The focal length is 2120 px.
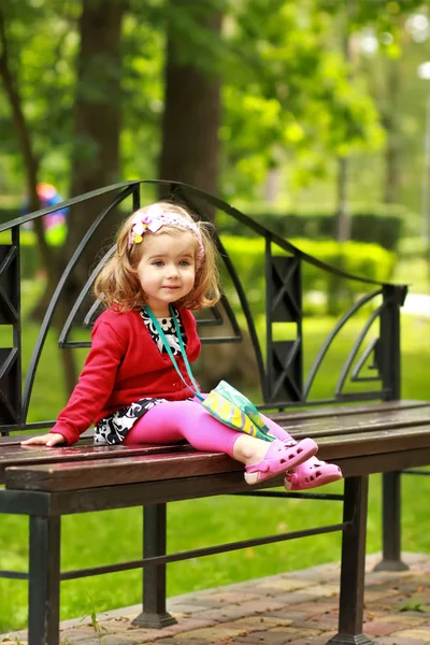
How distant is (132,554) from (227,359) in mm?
10717

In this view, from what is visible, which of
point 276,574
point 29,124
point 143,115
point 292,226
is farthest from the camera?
point 292,226

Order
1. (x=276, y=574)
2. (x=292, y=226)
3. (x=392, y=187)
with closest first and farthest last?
(x=276, y=574)
(x=292, y=226)
(x=392, y=187)

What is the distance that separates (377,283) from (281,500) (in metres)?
4.34

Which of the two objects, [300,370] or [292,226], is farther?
[292,226]

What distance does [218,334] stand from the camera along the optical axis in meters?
20.8

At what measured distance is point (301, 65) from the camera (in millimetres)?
27480

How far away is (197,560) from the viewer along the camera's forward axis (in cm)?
1069

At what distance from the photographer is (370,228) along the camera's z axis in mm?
55976

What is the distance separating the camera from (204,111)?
23404 mm

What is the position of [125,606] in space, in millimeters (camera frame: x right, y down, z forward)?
(-363, 1149, 8553)

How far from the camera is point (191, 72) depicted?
2321cm

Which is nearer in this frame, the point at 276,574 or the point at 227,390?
the point at 227,390

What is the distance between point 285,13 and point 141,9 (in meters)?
13.8

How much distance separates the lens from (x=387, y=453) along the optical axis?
25.2ft

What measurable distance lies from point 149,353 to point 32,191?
30.9ft

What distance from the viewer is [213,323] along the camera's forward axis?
8584 millimetres

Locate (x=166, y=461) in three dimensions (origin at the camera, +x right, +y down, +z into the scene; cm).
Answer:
(-14, 39, 590)

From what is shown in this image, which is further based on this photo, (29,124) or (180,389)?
(29,124)

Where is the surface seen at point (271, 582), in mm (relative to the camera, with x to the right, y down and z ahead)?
(245, 1126, 9181)

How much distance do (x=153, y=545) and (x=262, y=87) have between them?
16.2 m

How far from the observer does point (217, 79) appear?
2272 cm

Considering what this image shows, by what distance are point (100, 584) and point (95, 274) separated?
8.50ft
